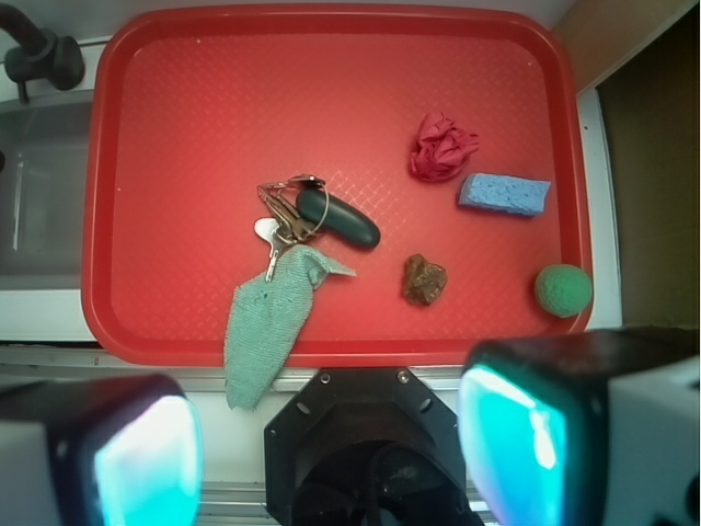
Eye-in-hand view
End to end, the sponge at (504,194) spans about 7 cm.
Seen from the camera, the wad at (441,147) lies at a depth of 28 cm.
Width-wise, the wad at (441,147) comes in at 5 cm.
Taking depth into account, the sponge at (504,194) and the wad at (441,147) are 6 cm apart.
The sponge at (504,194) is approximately 3 cm in width.
